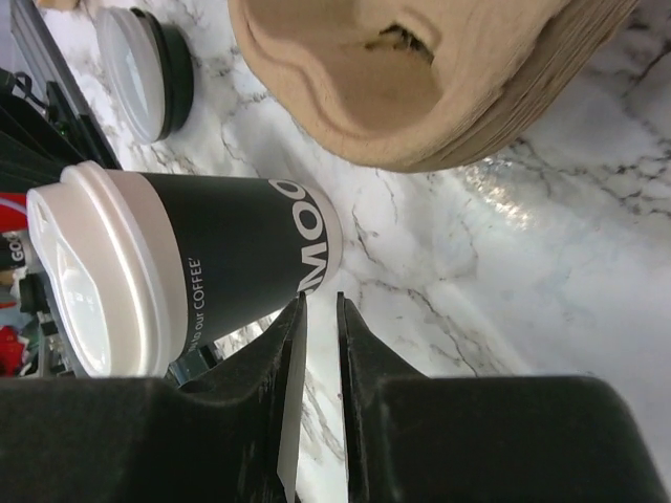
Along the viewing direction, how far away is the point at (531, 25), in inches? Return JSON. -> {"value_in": 3.0}
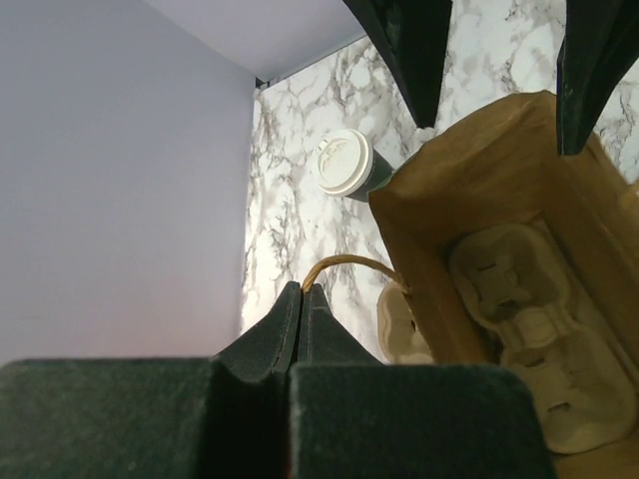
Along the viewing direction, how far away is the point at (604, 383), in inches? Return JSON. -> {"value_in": 13.3}
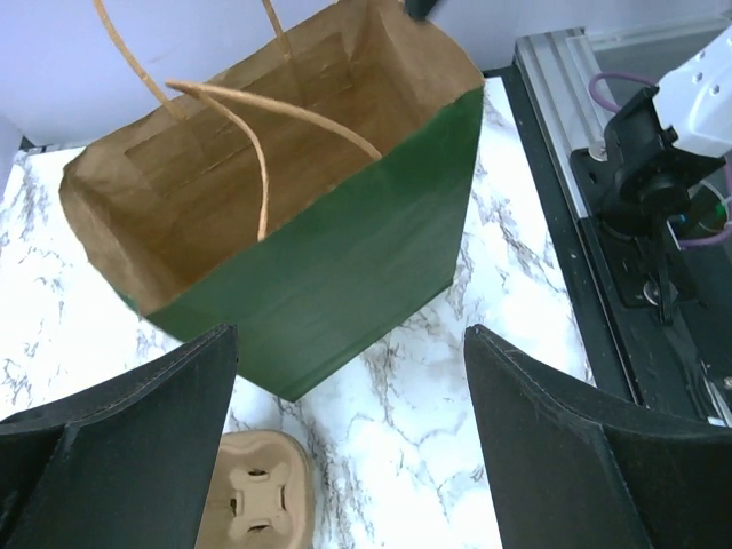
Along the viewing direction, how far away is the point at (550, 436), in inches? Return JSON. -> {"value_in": 3.2}
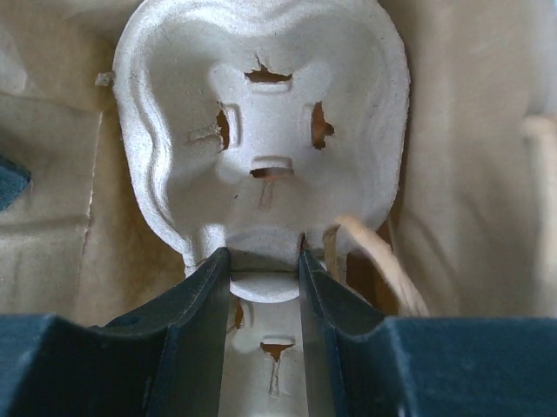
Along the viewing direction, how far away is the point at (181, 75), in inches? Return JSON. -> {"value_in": 5.3}
